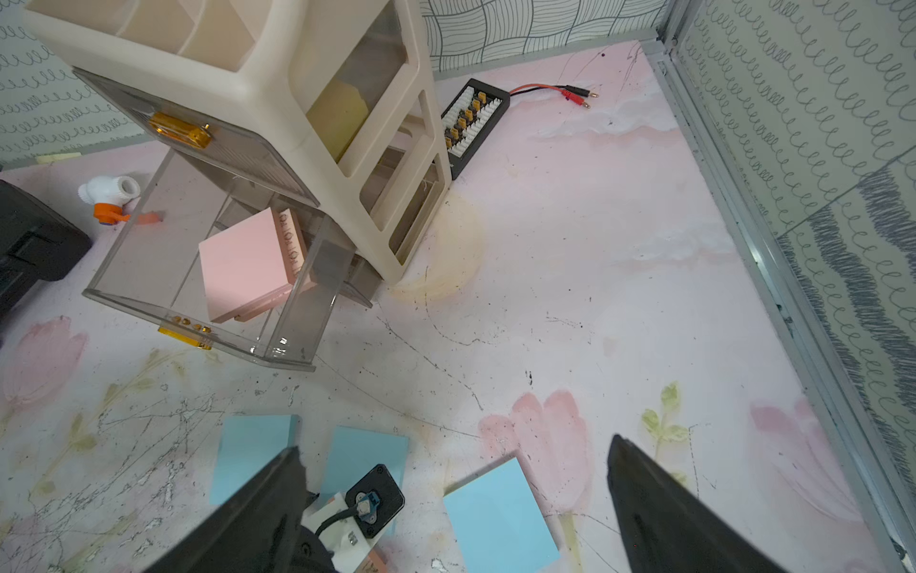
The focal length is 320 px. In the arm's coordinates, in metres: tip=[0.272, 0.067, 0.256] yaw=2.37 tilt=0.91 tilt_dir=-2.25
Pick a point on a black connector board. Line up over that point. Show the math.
Black connector board: pixel (478, 106)
Where the gripper would land: (483, 449)
Offset right in the picture ≈ 0.006 m
Offset up in the picture ≈ 0.399 m
Picture right, in the arm's axes = (cos(yaw), sin(yaw)) = (cos(2.37), sin(2.37)) = (-0.717, 0.697)
Picture up, in the arm's axes = (-sin(yaw), cos(yaw)) = (-0.697, -0.717)
Move = offset right * picture right + offset up * picture up = 0.006 * (-0.717, 0.697) + 0.399 * (-0.697, -0.717) = (-0.282, -0.282) m
Target = tip + move = (0.272, 0.067) + (-0.282, -0.282) = (-0.010, -0.215) m
Length of the move = sqrt((-0.282)^2 + (-0.282)^2) = 0.399 m
Lined up to begin with (within 0.02 m)? 0.399 >= 0.02, so no
